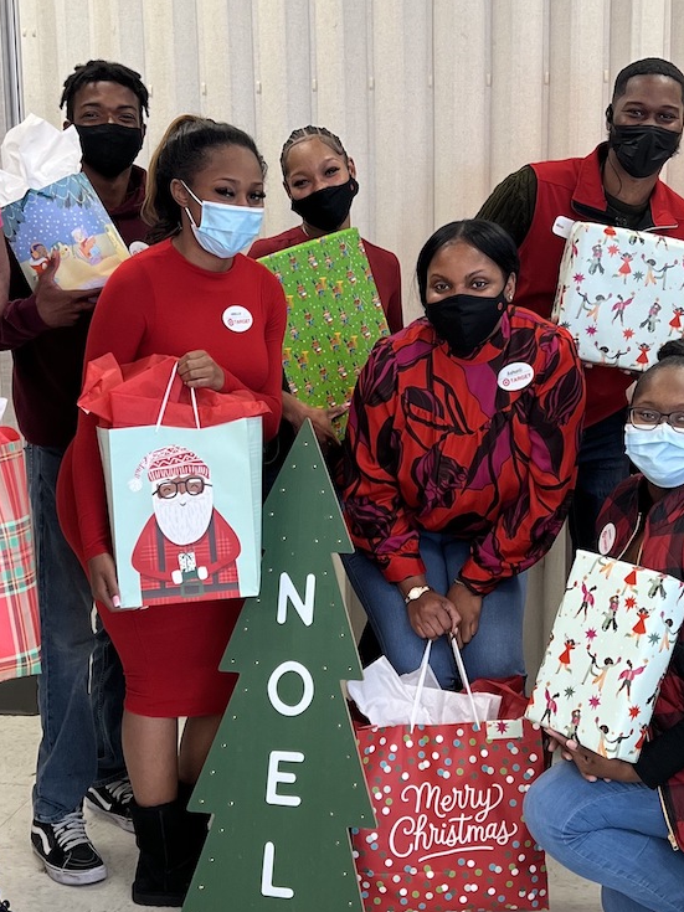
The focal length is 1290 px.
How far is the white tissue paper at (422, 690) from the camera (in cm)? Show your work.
Opposite edges: (349, 698), (499, 695)
Real size: about 29.7 cm
Size in pixels = sqrt((499 - 349)^2 + (698 - 695)^2) = 150 px
Depth = focal length * real size / size in pixels = 1290 * 29.7 / 150 = 255.4 cm
